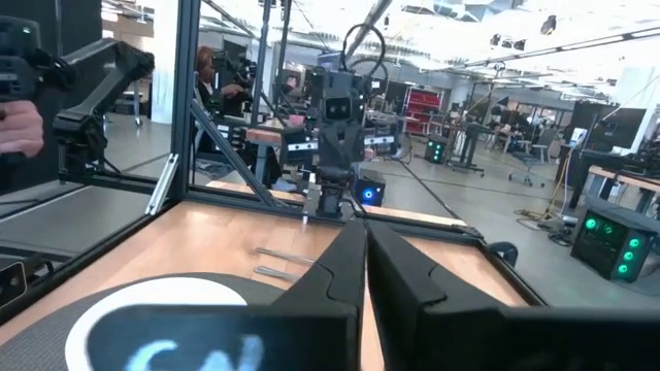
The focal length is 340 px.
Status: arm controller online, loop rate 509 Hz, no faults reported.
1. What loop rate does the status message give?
509 Hz
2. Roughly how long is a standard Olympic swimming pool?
50 metres
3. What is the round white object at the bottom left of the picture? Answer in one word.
Plate
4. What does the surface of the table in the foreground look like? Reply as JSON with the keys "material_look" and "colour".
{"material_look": "wood", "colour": "light brown"}
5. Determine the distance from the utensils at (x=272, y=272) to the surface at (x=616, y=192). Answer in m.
~3.77 metres.
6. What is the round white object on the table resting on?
A dark grey mat
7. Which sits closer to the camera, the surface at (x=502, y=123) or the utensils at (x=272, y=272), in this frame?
The utensils at (x=272, y=272).
